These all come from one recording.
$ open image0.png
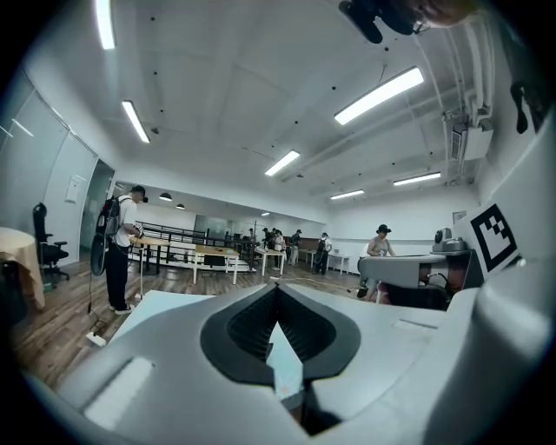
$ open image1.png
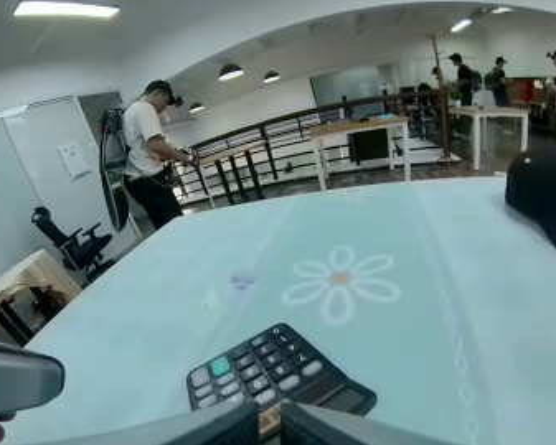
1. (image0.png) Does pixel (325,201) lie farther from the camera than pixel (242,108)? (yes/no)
yes
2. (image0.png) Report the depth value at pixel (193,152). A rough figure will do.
3.3 meters
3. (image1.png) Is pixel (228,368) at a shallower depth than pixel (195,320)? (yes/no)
yes
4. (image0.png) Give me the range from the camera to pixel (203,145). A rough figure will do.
3.3 meters
